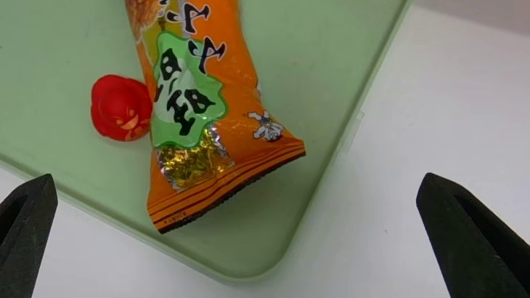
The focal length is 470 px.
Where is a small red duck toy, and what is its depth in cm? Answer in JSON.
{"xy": [120, 109], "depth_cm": 31.5}
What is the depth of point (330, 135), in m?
0.31
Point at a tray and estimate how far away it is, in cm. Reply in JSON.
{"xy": [2, 54], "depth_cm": 39.4}
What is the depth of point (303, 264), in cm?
30.0
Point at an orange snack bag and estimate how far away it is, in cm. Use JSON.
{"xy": [191, 82], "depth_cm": 28.2}
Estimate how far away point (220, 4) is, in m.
0.30
